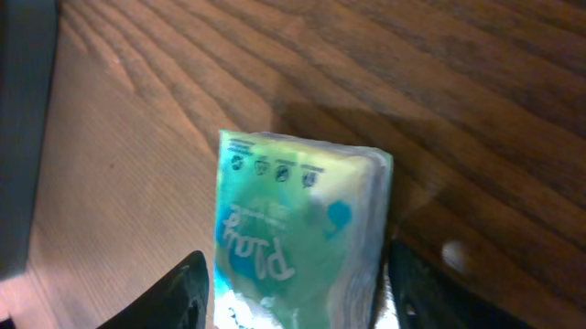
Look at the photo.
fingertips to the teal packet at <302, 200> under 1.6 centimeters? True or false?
false
